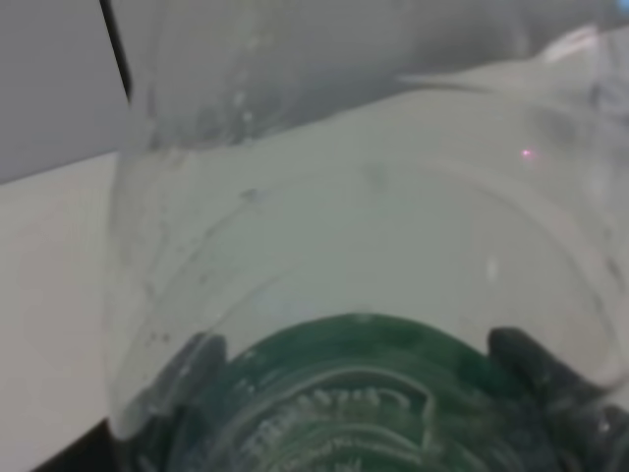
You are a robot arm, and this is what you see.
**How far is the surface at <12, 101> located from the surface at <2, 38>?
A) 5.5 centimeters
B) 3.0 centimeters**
B)

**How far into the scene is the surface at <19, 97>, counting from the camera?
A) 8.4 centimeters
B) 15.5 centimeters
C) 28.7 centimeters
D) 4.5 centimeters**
C)

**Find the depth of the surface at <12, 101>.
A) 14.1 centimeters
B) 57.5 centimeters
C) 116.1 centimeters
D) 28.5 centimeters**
D)

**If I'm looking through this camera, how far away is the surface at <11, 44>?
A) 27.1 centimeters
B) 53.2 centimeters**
A)

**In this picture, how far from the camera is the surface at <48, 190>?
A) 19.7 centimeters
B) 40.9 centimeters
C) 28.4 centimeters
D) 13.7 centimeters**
C)

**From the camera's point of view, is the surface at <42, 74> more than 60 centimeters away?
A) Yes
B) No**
B)

